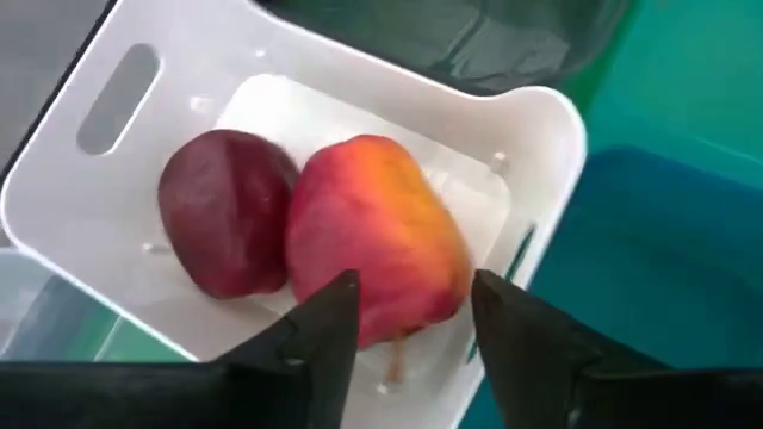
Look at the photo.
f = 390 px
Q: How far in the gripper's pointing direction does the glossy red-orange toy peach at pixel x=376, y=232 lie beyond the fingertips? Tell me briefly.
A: Close to 1.1 in.
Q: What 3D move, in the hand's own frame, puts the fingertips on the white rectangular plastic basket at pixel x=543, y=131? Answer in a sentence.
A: Move the gripper 1.8 in right, 1.5 in up and 1.8 in forward.
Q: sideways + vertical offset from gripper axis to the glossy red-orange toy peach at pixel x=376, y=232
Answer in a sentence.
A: Translate 0.5 in left and 0.2 in up.
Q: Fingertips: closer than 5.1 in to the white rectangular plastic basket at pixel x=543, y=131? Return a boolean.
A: True
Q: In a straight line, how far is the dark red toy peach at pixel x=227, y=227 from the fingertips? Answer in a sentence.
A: Distance is 3.7 in.
